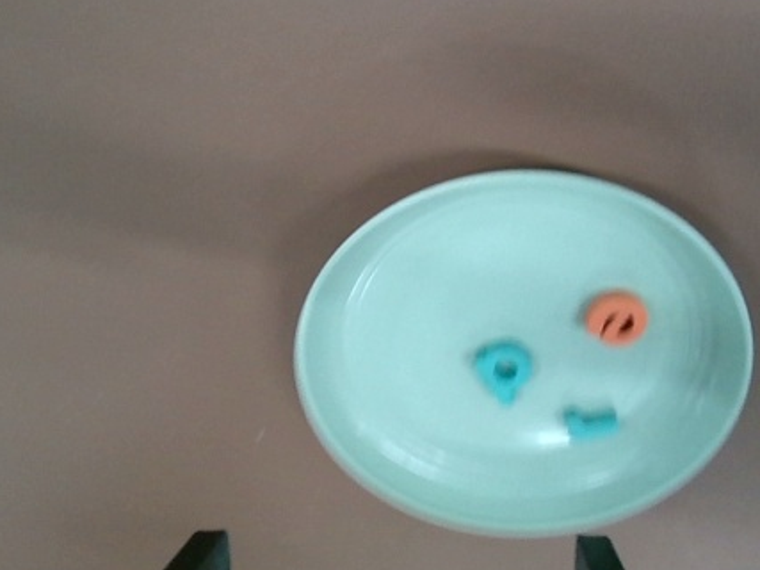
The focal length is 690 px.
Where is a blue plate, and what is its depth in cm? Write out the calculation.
Position in the image: (481, 264)
Edges: (296, 353), (751, 353)
Size in pixels = 751 - 296 = 455 px
True size ≈ 19.5 cm
Distance from the camera = focal length × true size / size in pixels = 690 × 19.5 / 455 = 29.6 cm
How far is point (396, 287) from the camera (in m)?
0.306
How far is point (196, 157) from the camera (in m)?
0.287
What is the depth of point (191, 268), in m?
0.316
